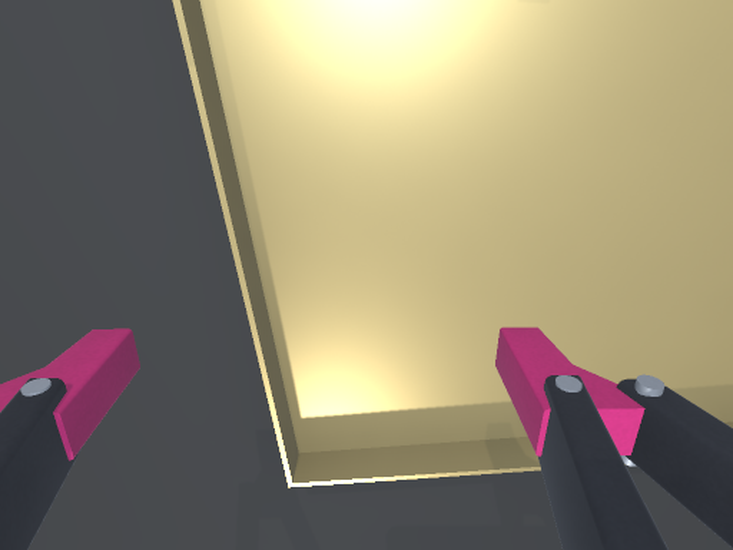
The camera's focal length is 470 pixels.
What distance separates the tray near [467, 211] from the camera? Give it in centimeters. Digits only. 16.8
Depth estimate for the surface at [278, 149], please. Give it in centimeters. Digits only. 16.1
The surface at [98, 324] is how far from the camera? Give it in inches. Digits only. 7.6
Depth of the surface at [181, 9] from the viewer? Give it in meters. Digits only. 0.129
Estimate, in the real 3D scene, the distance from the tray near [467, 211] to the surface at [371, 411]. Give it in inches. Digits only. 3.8
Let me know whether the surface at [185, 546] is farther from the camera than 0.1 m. Yes.
